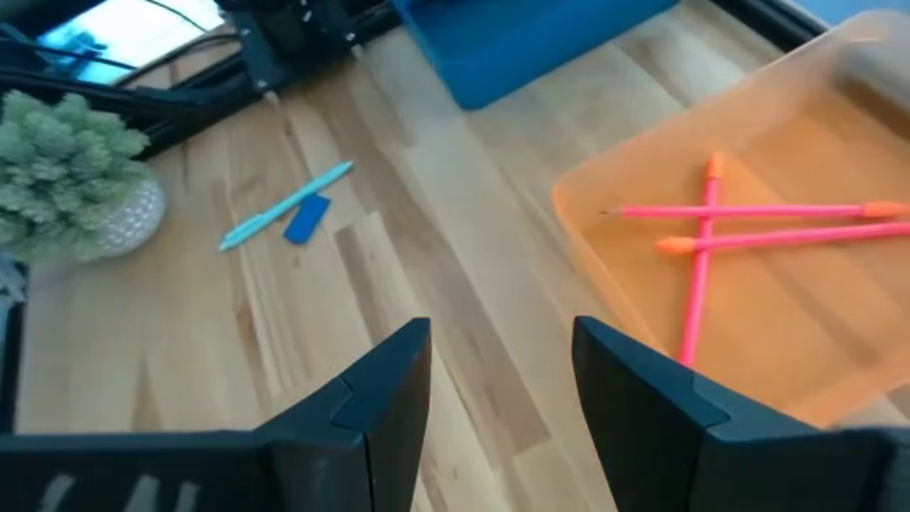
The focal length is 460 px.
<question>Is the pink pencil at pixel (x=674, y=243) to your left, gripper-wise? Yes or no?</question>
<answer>No</answer>
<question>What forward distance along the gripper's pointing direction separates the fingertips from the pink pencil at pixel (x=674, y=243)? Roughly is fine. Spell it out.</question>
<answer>Twenty centimetres</answer>
